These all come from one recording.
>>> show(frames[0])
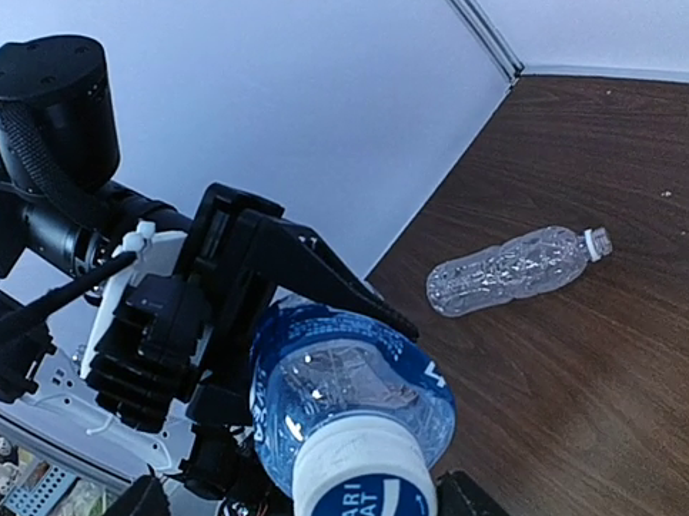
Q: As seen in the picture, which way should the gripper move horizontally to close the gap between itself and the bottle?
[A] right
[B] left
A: [A] right
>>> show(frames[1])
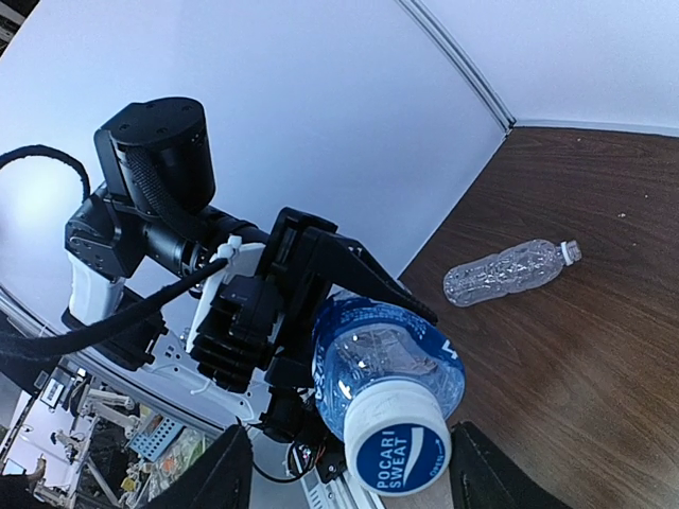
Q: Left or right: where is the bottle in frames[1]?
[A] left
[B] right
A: [B] right
